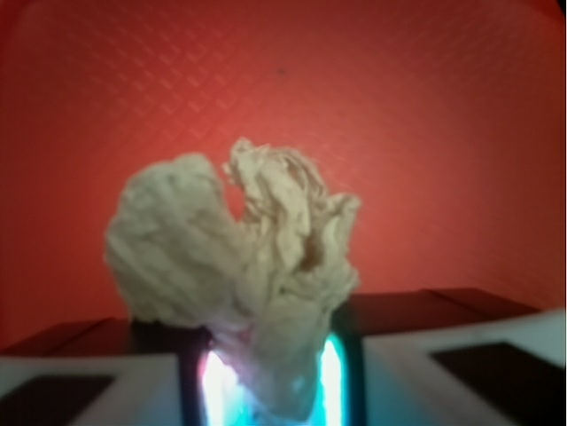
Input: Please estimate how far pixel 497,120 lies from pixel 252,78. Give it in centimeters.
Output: Estimated: 11.5 centimeters.
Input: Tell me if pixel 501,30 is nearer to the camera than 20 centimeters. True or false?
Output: True.
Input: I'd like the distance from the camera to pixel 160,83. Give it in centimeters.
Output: Estimated at 11.6 centimeters.
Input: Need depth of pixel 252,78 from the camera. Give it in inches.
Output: Depth: 4.7 inches.
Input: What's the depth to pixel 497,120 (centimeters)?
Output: Roughly 12.8 centimeters from the viewpoint.
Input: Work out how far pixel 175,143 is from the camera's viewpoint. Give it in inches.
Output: Close to 4.6 inches.
